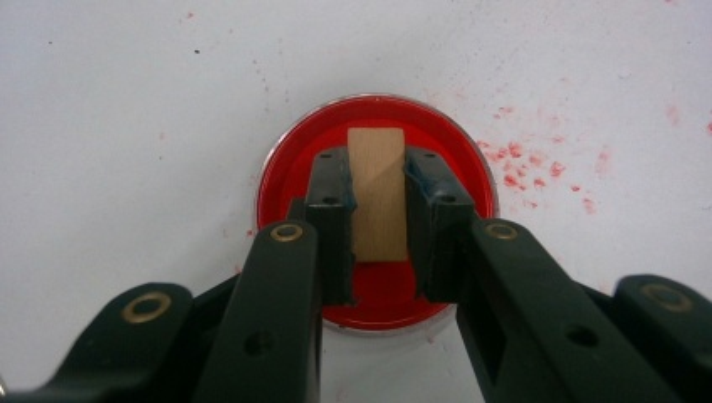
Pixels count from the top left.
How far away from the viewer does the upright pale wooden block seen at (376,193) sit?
4.0 inches
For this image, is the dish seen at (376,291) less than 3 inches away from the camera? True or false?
false
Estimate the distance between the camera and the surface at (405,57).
5.5 inches
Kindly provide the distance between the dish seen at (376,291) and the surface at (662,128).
4.8 inches
